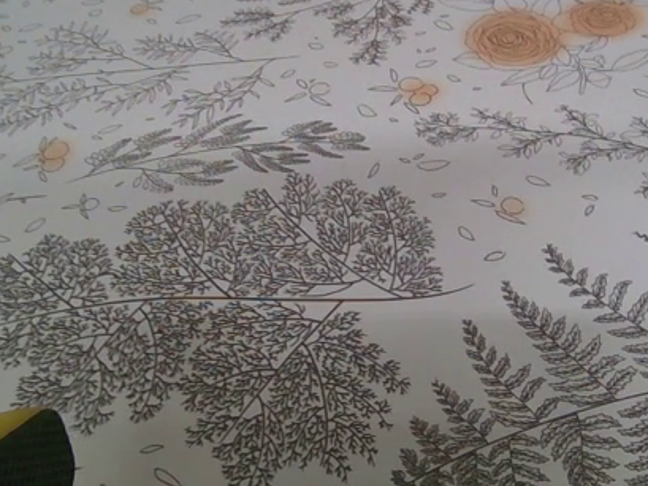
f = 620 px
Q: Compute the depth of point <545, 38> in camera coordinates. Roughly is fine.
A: 10 inches.
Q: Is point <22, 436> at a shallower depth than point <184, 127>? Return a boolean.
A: True
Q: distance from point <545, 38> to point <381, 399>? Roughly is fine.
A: 7 inches.
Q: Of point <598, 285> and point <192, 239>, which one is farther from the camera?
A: Point <192, 239>.
